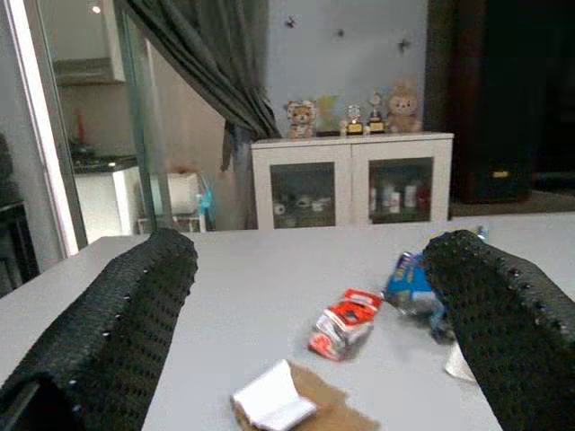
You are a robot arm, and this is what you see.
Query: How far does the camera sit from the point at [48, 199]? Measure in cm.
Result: 151.0 cm
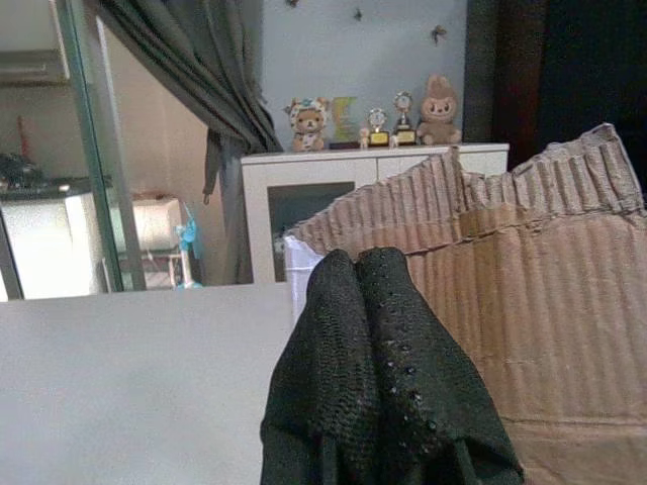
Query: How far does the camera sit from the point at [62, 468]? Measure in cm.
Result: 29.7 cm
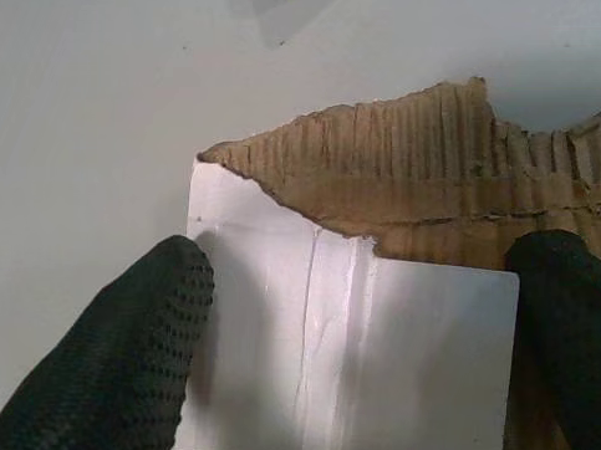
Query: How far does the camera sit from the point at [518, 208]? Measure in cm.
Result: 9.7 cm
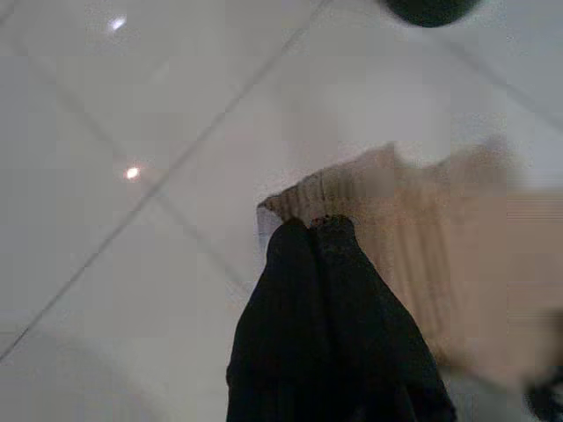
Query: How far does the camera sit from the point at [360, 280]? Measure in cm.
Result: 7.0 cm
